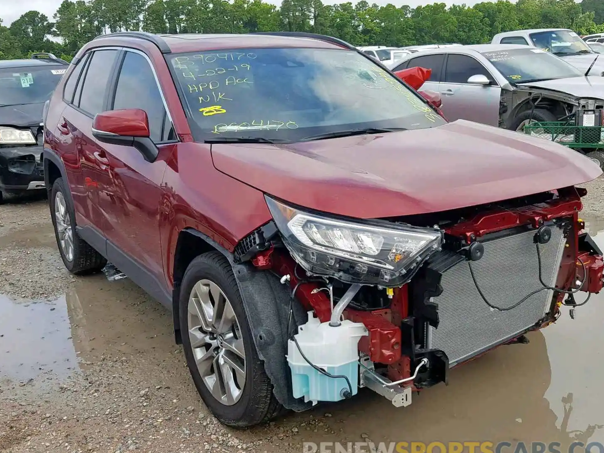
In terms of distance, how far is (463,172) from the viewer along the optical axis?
2.51 meters

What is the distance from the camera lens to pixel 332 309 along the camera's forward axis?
2366mm

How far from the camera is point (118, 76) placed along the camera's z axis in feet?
13.0

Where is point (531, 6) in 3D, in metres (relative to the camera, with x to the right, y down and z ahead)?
(24.28, -23.22, 64.87)

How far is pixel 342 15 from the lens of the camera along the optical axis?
5540 cm

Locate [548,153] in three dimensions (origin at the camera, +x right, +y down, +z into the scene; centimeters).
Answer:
(113, -34, 281)

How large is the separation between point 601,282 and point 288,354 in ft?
5.52

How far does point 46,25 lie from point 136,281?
56.2 meters

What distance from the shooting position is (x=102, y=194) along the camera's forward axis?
396cm

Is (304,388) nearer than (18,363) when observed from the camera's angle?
Yes

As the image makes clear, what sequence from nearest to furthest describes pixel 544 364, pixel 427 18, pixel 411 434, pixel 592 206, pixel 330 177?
pixel 330 177, pixel 411 434, pixel 544 364, pixel 592 206, pixel 427 18

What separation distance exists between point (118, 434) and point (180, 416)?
302 mm

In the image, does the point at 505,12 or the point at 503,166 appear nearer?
the point at 503,166

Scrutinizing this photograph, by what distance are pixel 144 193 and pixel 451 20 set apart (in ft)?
188

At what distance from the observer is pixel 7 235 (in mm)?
6780

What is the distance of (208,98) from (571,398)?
2405mm

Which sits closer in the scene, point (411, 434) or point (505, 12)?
point (411, 434)

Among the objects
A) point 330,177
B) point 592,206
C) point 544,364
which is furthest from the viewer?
point 592,206

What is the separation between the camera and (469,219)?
2.47m

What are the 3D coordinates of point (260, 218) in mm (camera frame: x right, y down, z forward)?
(-164, -31, 2431)

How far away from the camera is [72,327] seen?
431 centimetres

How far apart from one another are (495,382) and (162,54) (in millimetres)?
2561

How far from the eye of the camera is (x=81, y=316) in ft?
14.7
